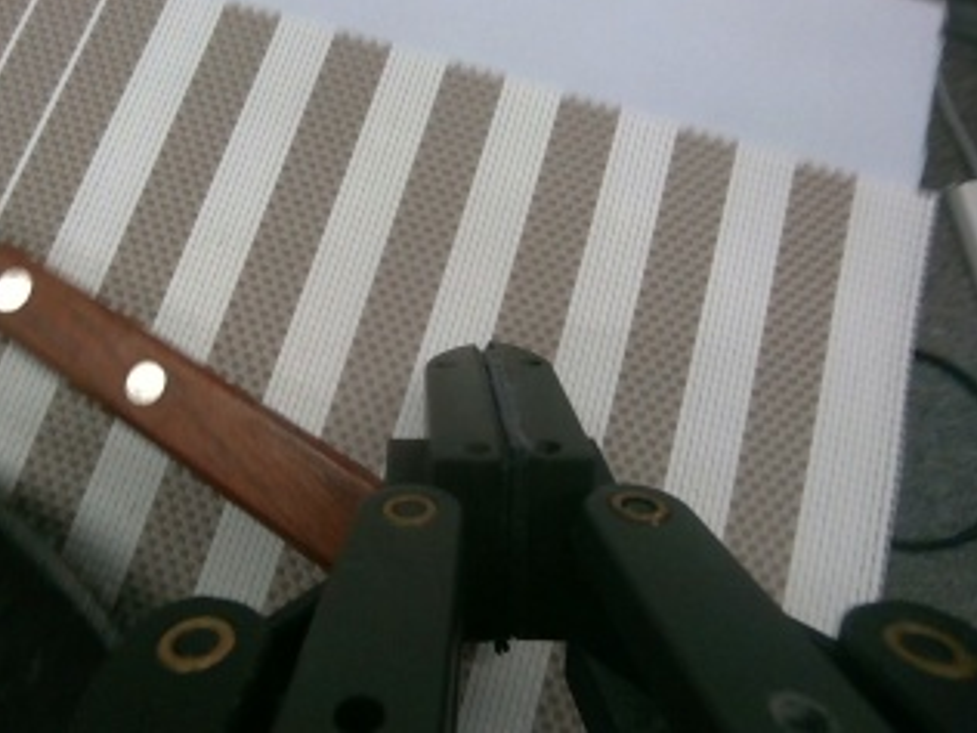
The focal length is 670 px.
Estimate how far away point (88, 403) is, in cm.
11.2
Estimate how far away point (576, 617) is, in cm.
7.6
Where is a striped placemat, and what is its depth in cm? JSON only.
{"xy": [344, 205], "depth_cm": 12.1}
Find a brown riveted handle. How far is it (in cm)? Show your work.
Pixel: (273, 468)
Edges: (139, 432), (190, 361)
Apparent size = sqrt((190 - 139)**2 + (432 - 361)**2) = 87 px
True size ~ 1.1 cm
Distance = focal length * true size / apparent size = 670 * 1.1 / 87 = 8.5 cm
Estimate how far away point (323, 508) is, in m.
0.081
